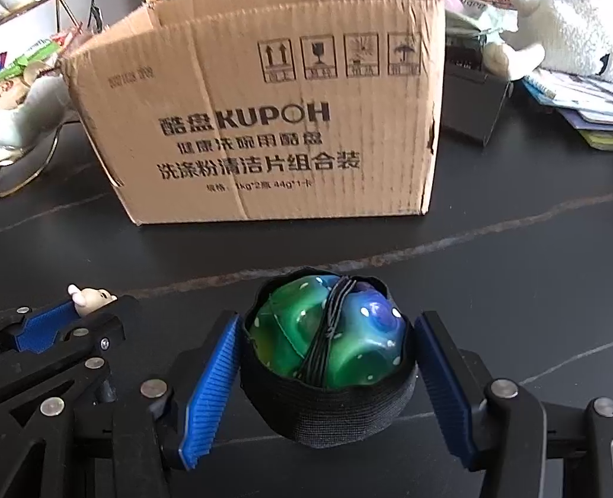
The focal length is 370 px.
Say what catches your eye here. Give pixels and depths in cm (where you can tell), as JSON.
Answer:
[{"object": "black table", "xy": [547, 307], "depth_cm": 18.6}, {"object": "black band", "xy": [318, 357]}, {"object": "plush toy", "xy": [594, 35], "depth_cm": 26.4}]

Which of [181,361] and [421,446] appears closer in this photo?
[181,361]

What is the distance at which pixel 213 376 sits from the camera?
0.299ft

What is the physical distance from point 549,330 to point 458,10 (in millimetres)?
344

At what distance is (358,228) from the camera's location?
25.1 centimetres

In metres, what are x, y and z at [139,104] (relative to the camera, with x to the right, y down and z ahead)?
(-0.102, -0.084, 0.190)

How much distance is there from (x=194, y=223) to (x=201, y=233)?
0.015 metres

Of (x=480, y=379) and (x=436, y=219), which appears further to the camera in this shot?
(x=436, y=219)

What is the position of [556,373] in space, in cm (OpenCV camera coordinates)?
(13.7, 7.3, 15.9)

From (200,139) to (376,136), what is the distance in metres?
0.106

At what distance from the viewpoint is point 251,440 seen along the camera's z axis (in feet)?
0.551

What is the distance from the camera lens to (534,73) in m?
0.325

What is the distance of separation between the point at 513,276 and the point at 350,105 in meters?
0.146

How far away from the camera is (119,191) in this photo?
0.250 m

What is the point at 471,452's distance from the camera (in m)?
0.064

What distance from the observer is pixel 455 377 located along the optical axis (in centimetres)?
8.1

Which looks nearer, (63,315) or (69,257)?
(63,315)

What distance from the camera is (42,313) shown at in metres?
0.134
